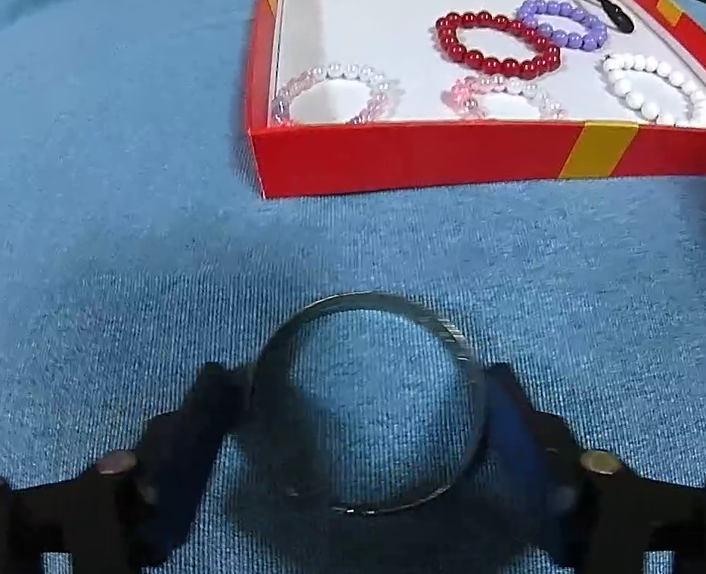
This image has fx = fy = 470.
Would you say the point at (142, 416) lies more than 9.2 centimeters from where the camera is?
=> Yes.
